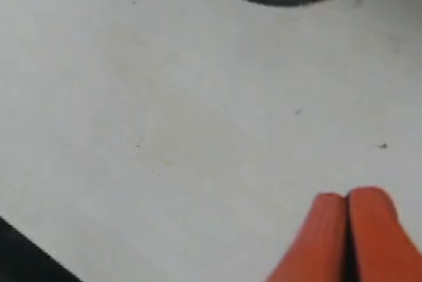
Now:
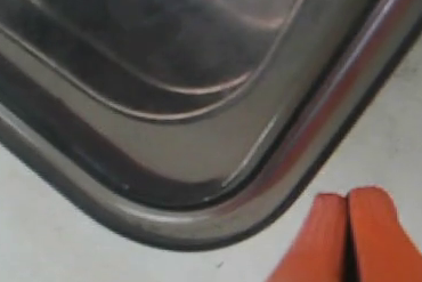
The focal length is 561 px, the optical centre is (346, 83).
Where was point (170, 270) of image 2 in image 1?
[252, 118]
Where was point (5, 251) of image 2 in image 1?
[103, 104]
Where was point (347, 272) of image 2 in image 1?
on the gripper
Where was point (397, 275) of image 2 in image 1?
on the gripper
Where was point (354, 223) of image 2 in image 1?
on the gripper
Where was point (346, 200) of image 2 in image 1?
on the gripper
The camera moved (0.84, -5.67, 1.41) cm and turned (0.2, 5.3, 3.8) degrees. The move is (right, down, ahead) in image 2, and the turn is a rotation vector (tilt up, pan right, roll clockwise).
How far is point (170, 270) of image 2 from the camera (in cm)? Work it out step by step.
Same point in image 1: (252, 118)
Lens distortion: small
Corrected for the turn = (252, 118) rotated by (-0.2, -5.3, -3.8) degrees = (200, 129)
Shift in y = 129 - 270 = -141 px
Pixels from centre = 129 - 83 = 46 px
Depth = (focal length * move down - pixels from centre * move ahead) / shift = (561 * (-5.67) - 46 * 1.41) / (-141) = (-3180.87 - 64.86) / (-141) = -3245.73 / (-141) = 23.0 cm
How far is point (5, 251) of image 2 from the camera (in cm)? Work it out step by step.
Same point in image 1: (103, 104)
Lens distortion: small
Corrected for the turn = (103, 104) rotated by (-0.2, -5.3, -3.8) degrees = (41, 126)
Shift in y = 126 - 251 = -125 px
Pixels from centre = 126 - 83 = 43 px
Depth = (focal length * move down - pixels from centre * move ahead) / shift = (561 * (-5.67) - 43 * 1.41) / (-125) = (-3180.87 - 60.63) / (-125) = -3241.5 / (-125) = 25.9 cm
